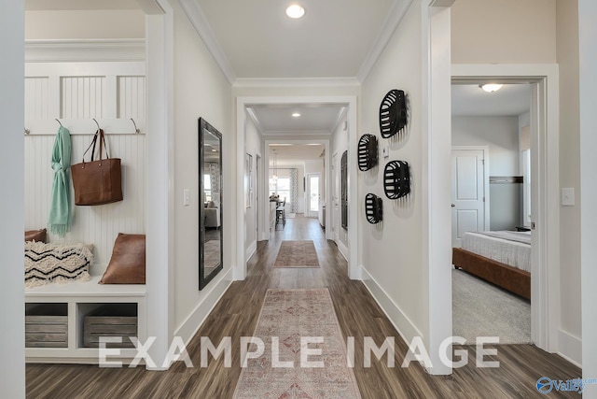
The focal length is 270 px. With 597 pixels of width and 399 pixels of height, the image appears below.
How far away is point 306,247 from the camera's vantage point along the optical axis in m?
5.80

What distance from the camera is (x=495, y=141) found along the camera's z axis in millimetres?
5523

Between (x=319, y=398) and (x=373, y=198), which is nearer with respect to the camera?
(x=319, y=398)

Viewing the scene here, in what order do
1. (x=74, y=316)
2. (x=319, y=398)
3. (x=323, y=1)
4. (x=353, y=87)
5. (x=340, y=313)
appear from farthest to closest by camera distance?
(x=353, y=87) → (x=340, y=313) → (x=323, y=1) → (x=74, y=316) → (x=319, y=398)

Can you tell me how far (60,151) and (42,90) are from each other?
553mm

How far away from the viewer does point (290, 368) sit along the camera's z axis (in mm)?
1747

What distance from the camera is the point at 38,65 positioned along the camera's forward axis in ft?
6.86

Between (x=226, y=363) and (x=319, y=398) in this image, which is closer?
(x=319, y=398)

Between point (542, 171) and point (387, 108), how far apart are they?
4.00 feet

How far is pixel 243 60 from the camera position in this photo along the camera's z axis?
9.87ft

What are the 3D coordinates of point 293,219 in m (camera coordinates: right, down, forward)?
(-0.23, 0.88, 12.04)

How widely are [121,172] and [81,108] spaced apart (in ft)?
1.99

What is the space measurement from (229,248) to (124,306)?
4.62 ft

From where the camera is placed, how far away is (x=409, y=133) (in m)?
2.05

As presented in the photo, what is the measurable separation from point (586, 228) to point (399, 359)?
1.46 m

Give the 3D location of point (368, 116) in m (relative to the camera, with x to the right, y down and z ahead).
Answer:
(0.83, -0.97, 3.16)

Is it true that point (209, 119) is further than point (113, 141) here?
Yes

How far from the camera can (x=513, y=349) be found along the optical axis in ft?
6.57

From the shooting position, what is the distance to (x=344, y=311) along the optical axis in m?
2.60

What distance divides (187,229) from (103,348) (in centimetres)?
92

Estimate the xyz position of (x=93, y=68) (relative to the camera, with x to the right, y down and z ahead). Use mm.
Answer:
(-1605, -1024, 2109)

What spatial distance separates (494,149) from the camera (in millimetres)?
5527

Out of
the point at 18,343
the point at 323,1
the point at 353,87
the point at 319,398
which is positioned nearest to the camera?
the point at 18,343
